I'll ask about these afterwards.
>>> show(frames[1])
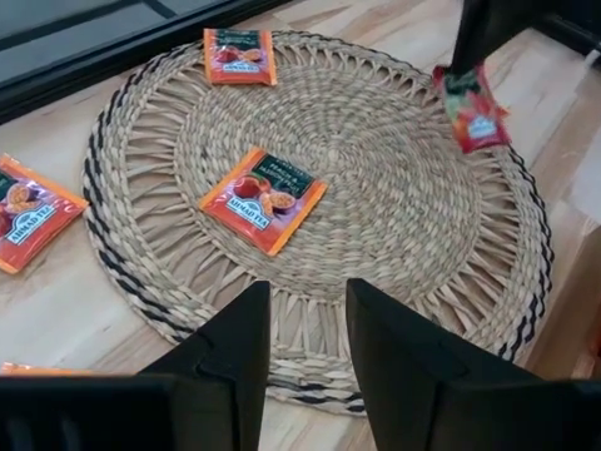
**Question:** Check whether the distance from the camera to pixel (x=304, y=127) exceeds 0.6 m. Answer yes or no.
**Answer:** no

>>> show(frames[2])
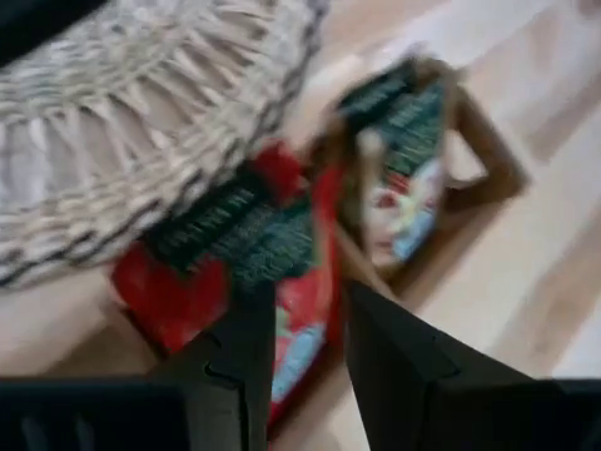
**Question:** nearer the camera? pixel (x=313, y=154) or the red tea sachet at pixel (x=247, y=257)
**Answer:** red tea sachet at pixel (x=247, y=257)

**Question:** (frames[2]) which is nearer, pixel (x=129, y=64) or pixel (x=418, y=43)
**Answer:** pixel (x=129, y=64)

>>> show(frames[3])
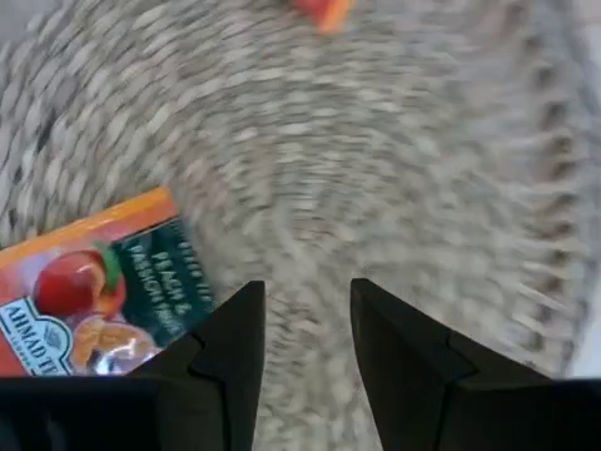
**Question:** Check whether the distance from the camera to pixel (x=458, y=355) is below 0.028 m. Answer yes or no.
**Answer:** no

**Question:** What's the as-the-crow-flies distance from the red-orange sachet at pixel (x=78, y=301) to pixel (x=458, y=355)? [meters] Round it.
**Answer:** 0.12

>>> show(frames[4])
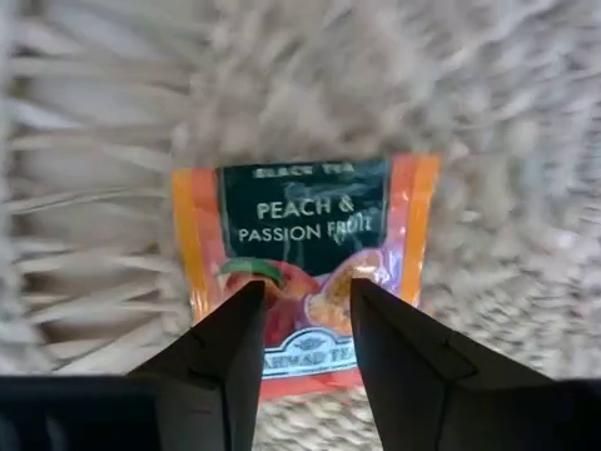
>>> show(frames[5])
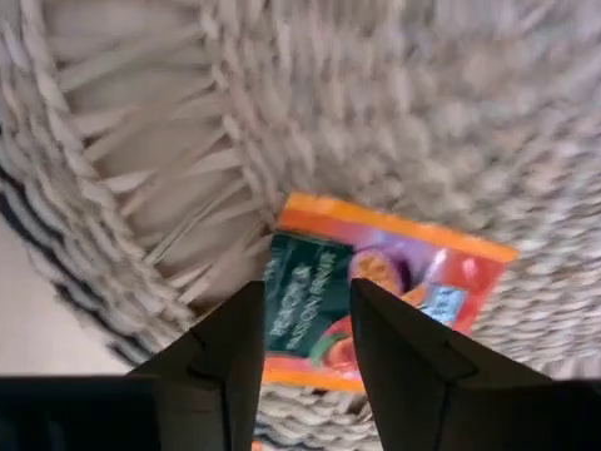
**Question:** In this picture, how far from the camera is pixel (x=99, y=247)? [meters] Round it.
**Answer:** 0.11

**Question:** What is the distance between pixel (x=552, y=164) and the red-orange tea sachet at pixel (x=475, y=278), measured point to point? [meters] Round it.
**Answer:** 0.04

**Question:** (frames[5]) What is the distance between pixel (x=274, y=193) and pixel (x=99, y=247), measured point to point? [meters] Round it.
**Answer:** 0.05

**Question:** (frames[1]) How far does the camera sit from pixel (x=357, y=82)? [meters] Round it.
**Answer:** 0.41

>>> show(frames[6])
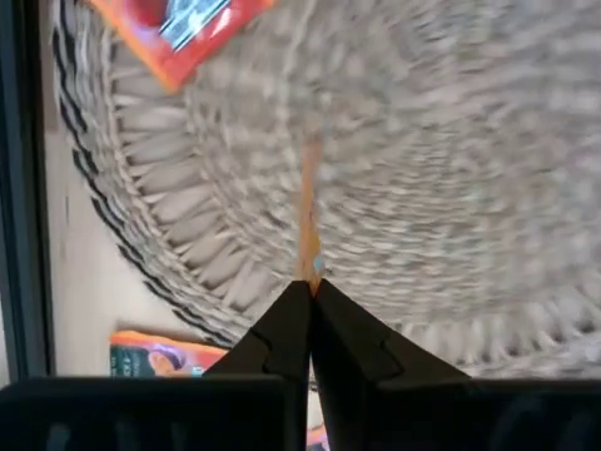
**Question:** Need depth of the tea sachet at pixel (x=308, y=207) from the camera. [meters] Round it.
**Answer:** 0.21

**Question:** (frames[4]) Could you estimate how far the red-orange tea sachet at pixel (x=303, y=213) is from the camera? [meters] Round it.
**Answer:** 0.10

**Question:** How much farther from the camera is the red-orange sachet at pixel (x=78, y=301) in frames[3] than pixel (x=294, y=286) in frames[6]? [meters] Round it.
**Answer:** 0.03

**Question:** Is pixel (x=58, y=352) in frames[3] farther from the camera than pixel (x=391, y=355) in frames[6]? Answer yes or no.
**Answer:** yes

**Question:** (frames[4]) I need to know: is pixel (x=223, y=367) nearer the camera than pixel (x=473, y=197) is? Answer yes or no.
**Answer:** yes

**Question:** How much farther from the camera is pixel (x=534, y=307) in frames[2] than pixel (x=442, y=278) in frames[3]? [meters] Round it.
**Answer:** 0.07

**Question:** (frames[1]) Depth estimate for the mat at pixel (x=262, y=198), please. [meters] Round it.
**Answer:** 0.29

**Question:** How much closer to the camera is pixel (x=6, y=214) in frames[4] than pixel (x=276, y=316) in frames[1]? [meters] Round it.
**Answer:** 0.16

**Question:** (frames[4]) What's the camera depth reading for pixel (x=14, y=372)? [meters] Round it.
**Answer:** 0.11

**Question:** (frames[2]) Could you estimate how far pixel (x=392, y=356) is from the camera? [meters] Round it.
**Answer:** 0.07

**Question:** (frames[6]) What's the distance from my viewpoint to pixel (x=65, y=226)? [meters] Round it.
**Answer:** 0.22

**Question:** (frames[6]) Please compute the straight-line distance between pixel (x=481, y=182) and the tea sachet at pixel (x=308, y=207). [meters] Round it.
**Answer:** 0.09

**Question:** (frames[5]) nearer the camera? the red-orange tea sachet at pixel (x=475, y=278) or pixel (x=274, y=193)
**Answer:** pixel (x=274, y=193)

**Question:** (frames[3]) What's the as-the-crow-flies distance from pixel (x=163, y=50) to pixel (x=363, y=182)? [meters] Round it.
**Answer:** 0.09

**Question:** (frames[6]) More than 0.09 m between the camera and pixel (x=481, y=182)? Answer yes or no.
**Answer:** yes

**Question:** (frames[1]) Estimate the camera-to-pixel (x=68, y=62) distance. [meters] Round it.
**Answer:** 0.32

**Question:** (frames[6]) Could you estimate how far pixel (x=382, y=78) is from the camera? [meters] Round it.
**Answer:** 0.19

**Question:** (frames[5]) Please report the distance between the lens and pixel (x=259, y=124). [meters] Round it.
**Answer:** 0.11

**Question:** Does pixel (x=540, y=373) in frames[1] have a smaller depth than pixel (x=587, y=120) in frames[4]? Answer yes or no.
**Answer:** no

